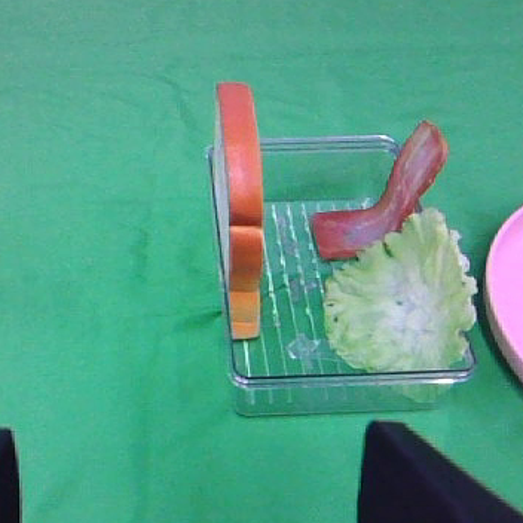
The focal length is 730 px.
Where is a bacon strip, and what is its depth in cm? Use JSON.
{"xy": [342, 231], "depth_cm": 51.4}
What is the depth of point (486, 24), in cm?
68.7
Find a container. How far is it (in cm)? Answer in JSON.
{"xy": [305, 186], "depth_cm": 53.2}
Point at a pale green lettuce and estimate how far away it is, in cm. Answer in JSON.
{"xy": [398, 302], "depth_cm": 46.3}
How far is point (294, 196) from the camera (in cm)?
53.7
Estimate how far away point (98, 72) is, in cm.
62.8
